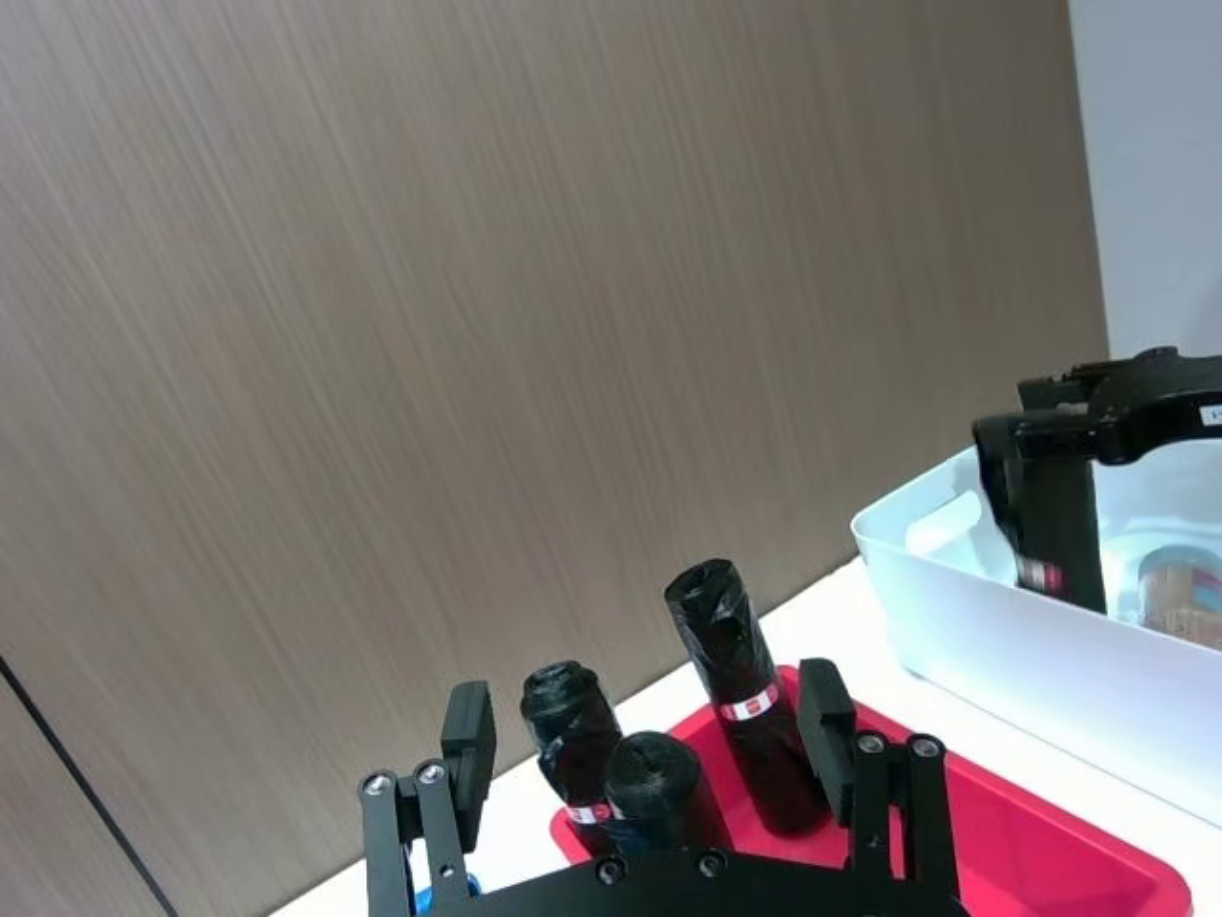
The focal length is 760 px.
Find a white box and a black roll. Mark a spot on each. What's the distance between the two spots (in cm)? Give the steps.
White box: at (1121, 696), depth: about 37.9 cm
Black roll: at (707, 597), depth: about 40.1 cm
Offset in the image plane: about 21.4 cm
Depth offset = 40.1 - 37.9 = 2.2 cm
Distance = sqrt(offset in the image plane^2 + depth offset^2) = sqrt(21.4^2 + 2.2^2) = 21.5 cm
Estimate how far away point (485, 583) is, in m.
0.55
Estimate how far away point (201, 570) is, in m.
0.47
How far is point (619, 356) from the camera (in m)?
0.58
